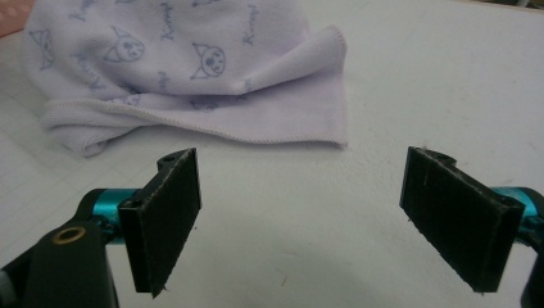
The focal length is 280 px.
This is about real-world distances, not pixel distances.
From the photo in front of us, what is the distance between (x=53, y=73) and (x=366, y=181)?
21.7 centimetres

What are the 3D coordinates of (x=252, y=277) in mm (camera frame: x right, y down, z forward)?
(-9, 59, 132)

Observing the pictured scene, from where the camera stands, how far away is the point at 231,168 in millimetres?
179

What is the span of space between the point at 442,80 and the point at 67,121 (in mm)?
286

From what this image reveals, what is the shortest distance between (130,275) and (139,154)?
8.4 centimetres

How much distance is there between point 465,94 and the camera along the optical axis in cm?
22.0

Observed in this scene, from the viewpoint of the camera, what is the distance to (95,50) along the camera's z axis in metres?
0.18

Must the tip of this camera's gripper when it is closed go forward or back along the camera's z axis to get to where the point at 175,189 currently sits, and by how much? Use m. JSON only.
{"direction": "back", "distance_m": 0.028}

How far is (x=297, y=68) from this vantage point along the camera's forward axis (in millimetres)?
211

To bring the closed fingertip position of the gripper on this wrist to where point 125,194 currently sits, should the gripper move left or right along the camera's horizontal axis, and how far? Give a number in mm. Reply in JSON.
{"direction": "left", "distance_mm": 51}

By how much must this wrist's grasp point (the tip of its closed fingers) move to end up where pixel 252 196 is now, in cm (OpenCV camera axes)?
(-2.0, 1.9, 5.1)

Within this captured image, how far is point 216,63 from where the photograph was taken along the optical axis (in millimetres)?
201

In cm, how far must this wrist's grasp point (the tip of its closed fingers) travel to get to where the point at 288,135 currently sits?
8.7

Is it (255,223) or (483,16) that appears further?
(483,16)

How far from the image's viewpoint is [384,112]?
20.9 cm

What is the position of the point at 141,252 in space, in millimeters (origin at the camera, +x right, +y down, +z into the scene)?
(-31, 24, 67)

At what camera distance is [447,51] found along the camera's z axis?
0.27 meters

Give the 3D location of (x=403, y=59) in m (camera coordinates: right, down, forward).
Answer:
(0.123, -0.088, 0.259)

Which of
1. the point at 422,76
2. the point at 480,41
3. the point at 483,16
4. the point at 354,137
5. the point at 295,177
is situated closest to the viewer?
the point at 295,177

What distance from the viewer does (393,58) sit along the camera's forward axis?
262 mm

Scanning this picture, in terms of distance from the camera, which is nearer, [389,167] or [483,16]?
[389,167]

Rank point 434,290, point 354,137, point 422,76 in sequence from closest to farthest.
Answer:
point 434,290 → point 354,137 → point 422,76

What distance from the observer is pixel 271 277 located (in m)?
0.13

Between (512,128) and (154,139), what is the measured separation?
25.2 centimetres

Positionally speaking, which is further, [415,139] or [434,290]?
[415,139]

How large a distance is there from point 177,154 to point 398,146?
0.15m

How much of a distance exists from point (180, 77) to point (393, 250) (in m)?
0.17
